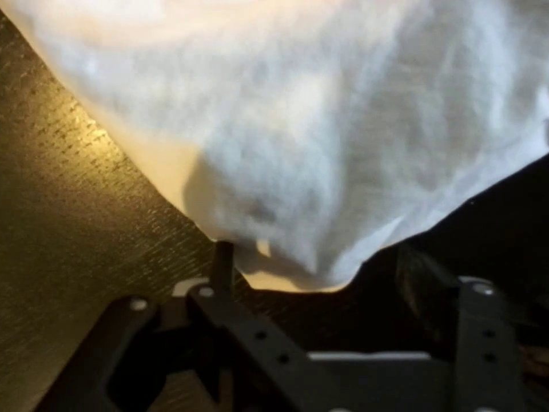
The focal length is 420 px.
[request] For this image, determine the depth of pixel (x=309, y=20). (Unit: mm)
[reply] Somewhere near 132 mm.
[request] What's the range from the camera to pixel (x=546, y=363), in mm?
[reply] About 121 mm from the camera.
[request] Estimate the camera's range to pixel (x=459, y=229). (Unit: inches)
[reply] Pixel (x=459, y=229) sits about 7.6 in away.
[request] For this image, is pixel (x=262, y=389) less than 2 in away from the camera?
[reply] no
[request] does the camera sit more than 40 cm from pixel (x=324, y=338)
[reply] no
